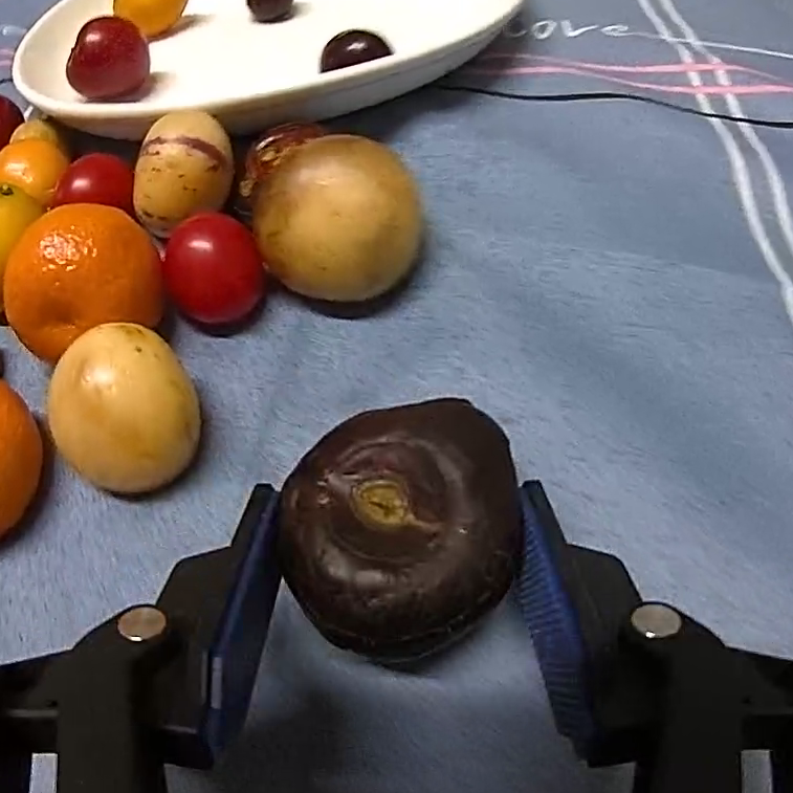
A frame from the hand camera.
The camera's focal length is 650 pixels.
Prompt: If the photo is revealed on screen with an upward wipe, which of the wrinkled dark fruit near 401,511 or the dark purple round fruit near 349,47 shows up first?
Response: the wrinkled dark fruit

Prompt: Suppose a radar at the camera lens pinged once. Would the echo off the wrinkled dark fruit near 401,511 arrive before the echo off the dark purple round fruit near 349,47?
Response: yes

